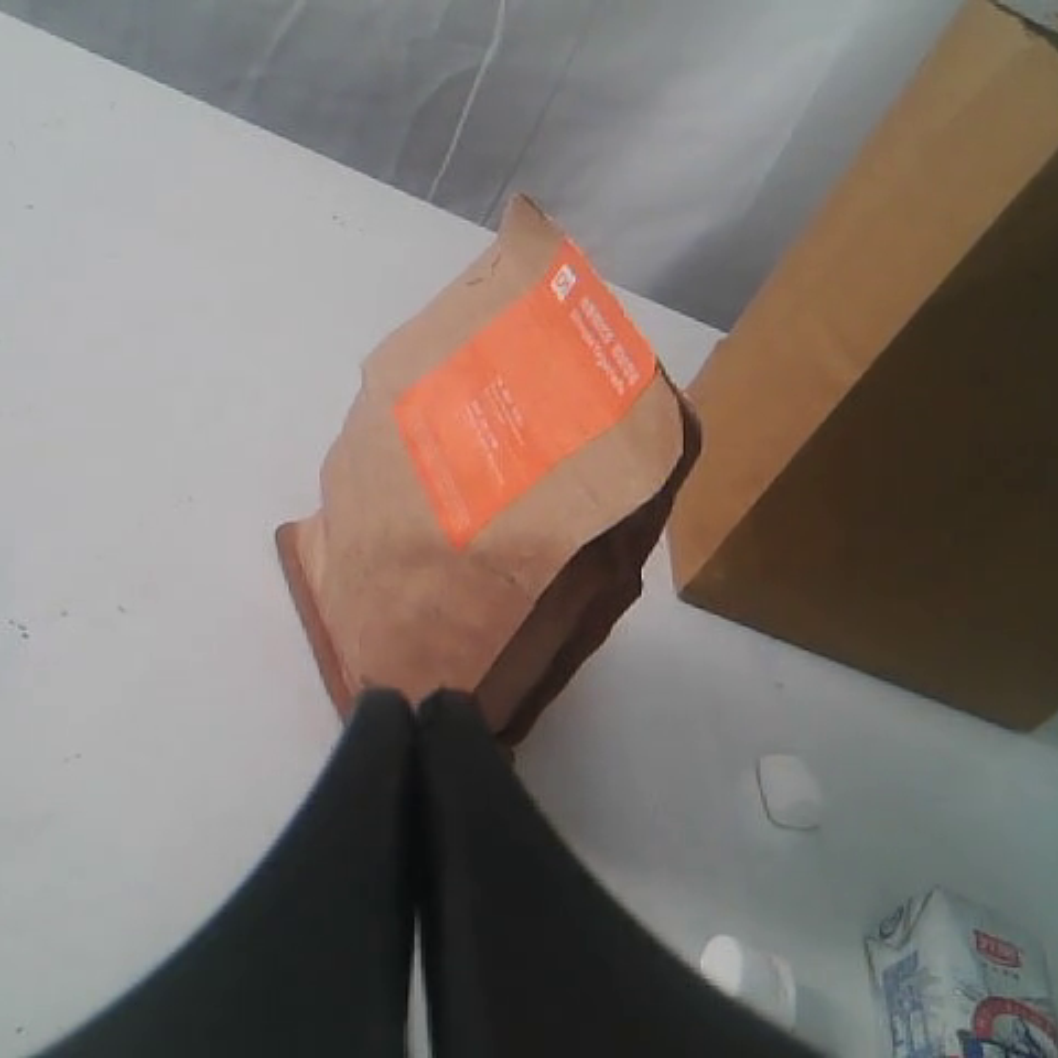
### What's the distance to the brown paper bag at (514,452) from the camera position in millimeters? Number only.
335

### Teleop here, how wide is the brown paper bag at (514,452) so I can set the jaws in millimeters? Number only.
124

